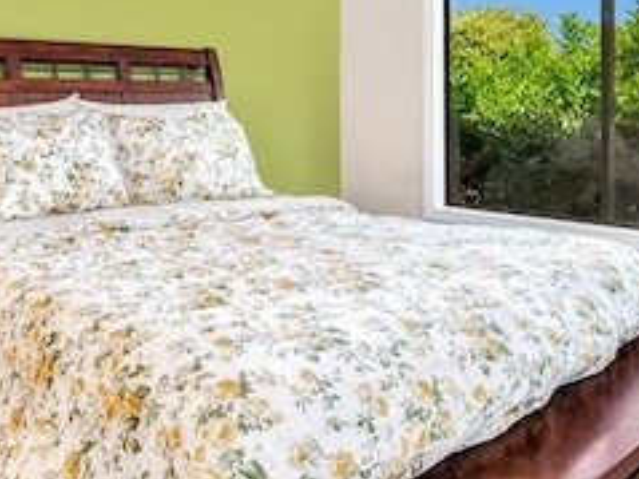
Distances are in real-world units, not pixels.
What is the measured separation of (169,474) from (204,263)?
889 millimetres

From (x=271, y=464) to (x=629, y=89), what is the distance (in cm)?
305

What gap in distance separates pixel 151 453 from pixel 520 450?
2.71 feet

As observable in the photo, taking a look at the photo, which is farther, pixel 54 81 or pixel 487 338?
pixel 54 81

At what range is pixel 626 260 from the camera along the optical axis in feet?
7.75

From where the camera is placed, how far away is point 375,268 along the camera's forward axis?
204cm

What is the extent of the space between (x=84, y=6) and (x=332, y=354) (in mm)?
2616

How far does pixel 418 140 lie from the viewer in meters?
4.35

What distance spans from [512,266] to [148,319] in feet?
3.31

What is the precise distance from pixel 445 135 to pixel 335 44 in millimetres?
886

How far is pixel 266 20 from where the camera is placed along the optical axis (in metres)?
4.19

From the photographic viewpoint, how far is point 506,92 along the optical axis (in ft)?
13.7

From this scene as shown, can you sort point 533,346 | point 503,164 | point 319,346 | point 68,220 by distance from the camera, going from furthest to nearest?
point 503,164 → point 68,220 → point 533,346 → point 319,346

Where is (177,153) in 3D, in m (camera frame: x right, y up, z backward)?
(-0.61, 0.38, -3.22)

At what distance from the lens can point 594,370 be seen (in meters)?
2.06

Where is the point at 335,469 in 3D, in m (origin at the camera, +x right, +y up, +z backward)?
(0.02, -0.38, -1.35)

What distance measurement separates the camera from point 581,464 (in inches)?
66.8

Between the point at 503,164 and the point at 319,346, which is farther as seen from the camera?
the point at 503,164

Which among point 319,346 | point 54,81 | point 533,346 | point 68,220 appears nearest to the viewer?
point 319,346

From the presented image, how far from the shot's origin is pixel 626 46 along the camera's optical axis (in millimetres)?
3625

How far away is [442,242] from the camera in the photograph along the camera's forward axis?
7.97ft

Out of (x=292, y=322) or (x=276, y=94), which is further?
(x=276, y=94)

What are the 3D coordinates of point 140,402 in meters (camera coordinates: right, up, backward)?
(-0.32, -0.28, -1.38)
